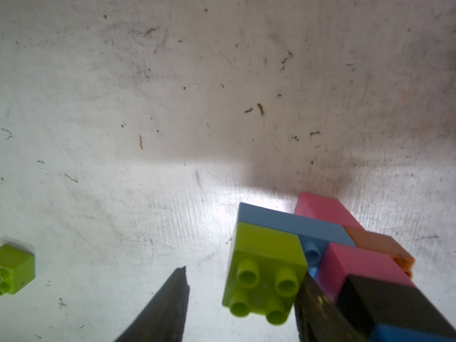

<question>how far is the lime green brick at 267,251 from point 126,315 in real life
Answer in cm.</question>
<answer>The direct distance between point 126,315 and the lime green brick at 267,251 works out to 22.3cm.</answer>
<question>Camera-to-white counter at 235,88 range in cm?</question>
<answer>The distance between the lens and the white counter at 235,88 is 13.5cm.</answer>
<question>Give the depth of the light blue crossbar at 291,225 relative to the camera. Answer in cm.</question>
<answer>The distance from the camera to the light blue crossbar at 291,225 comes out to 9.8cm.</answer>
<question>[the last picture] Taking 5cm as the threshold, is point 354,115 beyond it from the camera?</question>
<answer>Yes.</answer>
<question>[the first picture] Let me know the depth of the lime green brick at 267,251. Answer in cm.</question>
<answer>From where the picture was taken, the lime green brick at 267,251 is about 7.8cm away.</answer>
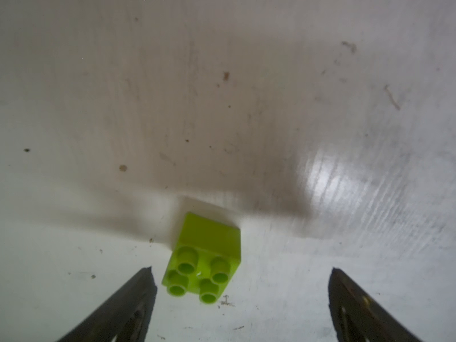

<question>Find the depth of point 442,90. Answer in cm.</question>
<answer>Point 442,90 sits 7.0cm from the camera.</answer>
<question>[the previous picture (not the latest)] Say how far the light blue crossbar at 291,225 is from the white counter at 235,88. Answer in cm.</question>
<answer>The segment joining the light blue crossbar at 291,225 and the white counter at 235,88 has a length of 9.3cm.</answer>
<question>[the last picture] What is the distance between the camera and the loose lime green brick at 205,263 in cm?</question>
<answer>The picture puts the loose lime green brick at 205,263 at a depth of 9.1cm.</answer>
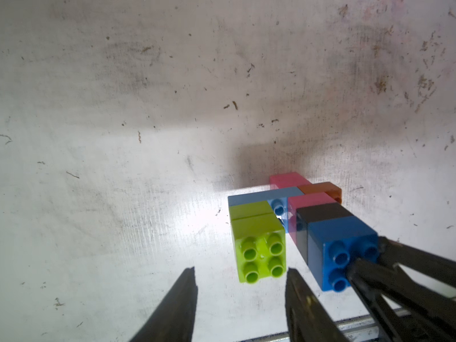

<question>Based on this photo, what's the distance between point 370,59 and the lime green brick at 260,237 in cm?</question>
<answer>The 3D distance between point 370,59 and the lime green brick at 260,237 comes to 20.0cm.</answer>
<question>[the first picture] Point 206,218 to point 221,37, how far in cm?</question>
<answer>Taking depth into account, point 206,218 and point 221,37 are 13.0cm apart.</answer>
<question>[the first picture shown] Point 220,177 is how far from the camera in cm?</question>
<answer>Seen from the camera, point 220,177 lies at a depth of 15.5cm.</answer>
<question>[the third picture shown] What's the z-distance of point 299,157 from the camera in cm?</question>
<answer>Judging by eye, point 299,157 is 20.2cm from the camera.</answer>
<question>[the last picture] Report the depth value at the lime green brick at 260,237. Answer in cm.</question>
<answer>The depth of the lime green brick at 260,237 is 11.7cm.</answer>
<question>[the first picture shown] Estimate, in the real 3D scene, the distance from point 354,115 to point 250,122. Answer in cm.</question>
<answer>Measured point to point, point 354,115 and point 250,122 are 7.3cm apart.</answer>
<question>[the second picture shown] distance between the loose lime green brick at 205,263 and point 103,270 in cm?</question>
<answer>Point 103,270 lies at a distance from the loose lime green brick at 205,263 of about 7.8cm.</answer>
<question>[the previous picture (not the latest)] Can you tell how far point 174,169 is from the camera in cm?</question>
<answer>From the lens, point 174,169 is about 9.2cm away.</answer>
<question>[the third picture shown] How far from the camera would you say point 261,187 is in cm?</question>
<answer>Point 261,187 has a depth from the camera of 20.9cm.</answer>
